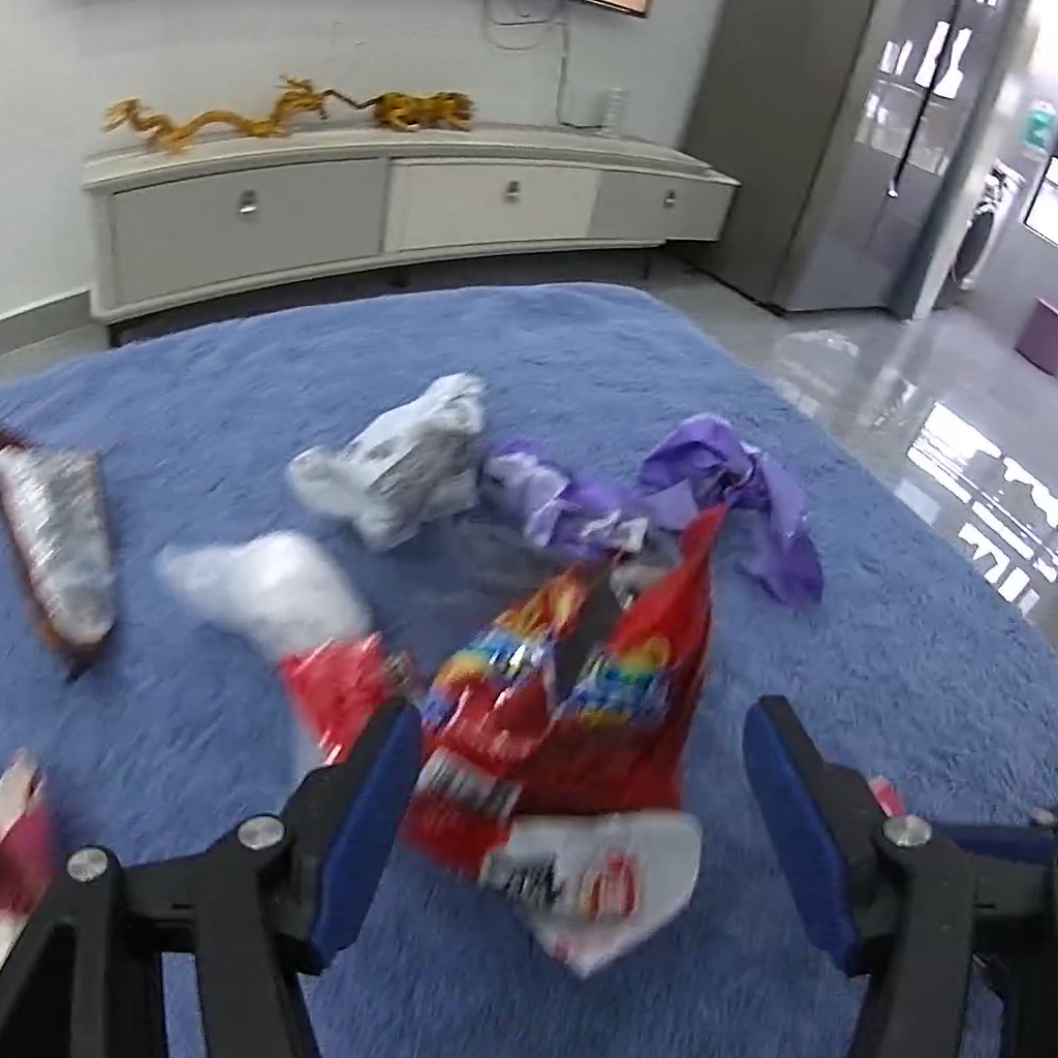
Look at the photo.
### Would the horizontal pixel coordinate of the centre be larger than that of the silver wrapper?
yes

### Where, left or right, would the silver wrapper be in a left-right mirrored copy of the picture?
right

